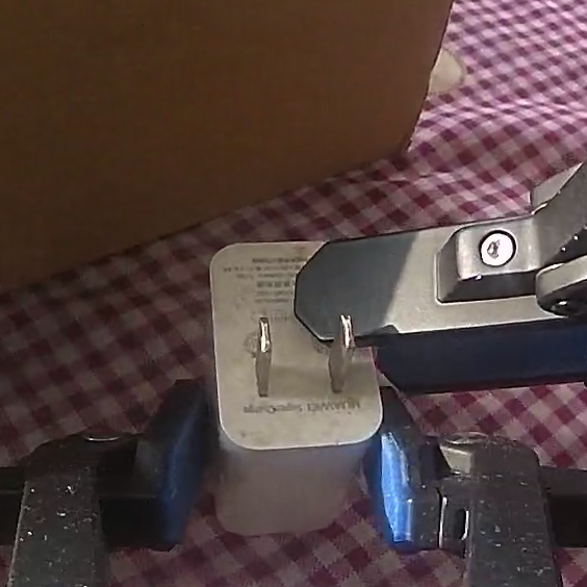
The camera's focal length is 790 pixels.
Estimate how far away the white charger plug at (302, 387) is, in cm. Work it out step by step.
Physical span ≈ 2.6 cm
Opposite edges: (215, 389), (379, 386)
Apparent span = √((379 − 215)² + (389 − 386)²) = 164 px
Depth = focal length × physical span / apparent span = 790 × 2.6 / 164 = 12.5 cm
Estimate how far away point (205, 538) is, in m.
0.151
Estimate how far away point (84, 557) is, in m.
0.074
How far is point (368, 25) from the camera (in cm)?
18.2
